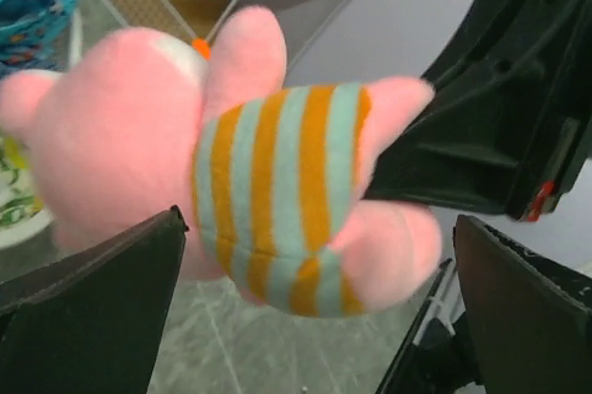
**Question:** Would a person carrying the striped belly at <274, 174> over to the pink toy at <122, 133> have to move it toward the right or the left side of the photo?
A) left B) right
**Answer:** A

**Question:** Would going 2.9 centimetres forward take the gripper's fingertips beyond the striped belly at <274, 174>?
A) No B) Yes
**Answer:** B

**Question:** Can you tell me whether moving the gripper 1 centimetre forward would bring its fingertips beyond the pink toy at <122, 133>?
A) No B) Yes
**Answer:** A

